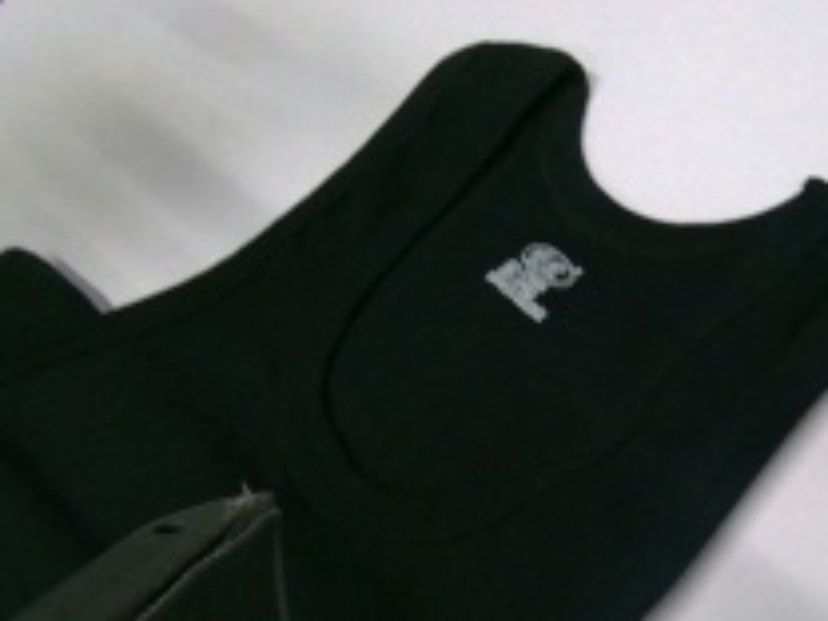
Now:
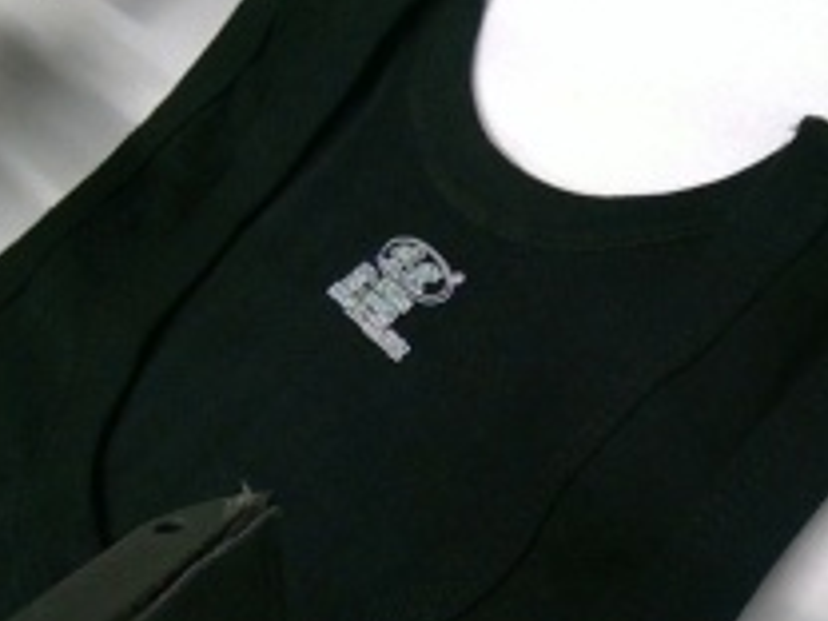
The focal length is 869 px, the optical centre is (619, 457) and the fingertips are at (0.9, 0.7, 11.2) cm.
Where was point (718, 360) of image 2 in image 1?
[751, 323]
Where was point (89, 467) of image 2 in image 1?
[318, 388]
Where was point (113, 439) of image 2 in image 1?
[334, 371]
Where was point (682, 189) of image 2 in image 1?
[728, 220]
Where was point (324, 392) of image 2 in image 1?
[484, 342]
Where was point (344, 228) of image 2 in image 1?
[496, 235]
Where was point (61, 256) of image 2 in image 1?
[287, 251]
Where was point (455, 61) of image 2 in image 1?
[570, 132]
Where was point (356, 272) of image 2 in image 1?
[506, 265]
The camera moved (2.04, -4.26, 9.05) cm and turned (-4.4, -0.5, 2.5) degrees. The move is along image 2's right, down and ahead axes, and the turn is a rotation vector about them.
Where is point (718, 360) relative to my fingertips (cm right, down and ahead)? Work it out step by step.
Match in image 1: (751, 323)
Lens distortion: small
Corrected for the turn = (751, 323) rotated by (4.4, 0.5, -2.5) degrees = (753, 248)
Parallax in y = 248 - 360 = -112 px
Pixels from centre = 248 - 457 = -209 px
Depth = (focal length * move down - pixels from centre * move ahead) / parallax = (869 * (-4.26) - (-209) * 9.05) / (-112) = (-3701.94 - (-1891.45)) / (-112) = -1810.49 / (-112) = 16.2 cm
Right of the camera = (x - centre x) * depth / focal length = (718 - 619) * 16.2 / 869 = 1.8 cm
Down from the camera = (y - centre y) * depth / focal length = (360 - 457) * 16.2 / 869 = -1.8 cm
Offset = (right, down, depth) - fingertips = (1.8, -1.8, 16.2) - (0.9, 0.7, 11.2) = (0.9, -2.5, 5.0) cm
Would the fingertips close on that exact spot? no
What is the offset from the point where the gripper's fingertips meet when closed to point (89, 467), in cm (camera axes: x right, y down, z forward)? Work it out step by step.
Match in image 1: (318, 388)
Lens distortion: small
Corrected for the turn = (318, 388) rotated by (4.4, 0.5, -2.5) degrees = (320, 334)
Parallax in x = 320 - 89 = 231 px
Pixels from centre = 320 - 619 = -299 px
Depth = (focal length * move right - pixels from centre * move ahead) / parallax = (869 * 2.04 - (-299) * 9.05) / 231 = (1772.76 - (-2705.95)) / 231 = 4478.71 / 231 = 19.4 cm
Right of the camera = (x - centre x) * depth / focal length = (89 - 619) * 19.4 / 869 = -11.8 cm
Down from the camera = (y - centre y) * depth / focal length = (467 - 457) * 19.4 / 869 = 0.2 cm
Offset = (right, down, depth) - fingertips = (-11.8, 0.2, 19.4) - (0.9, 0.7, 11.2) = (-12.7, -0.5, 8.2) cm
Would the fingertips close on that exact spot? no
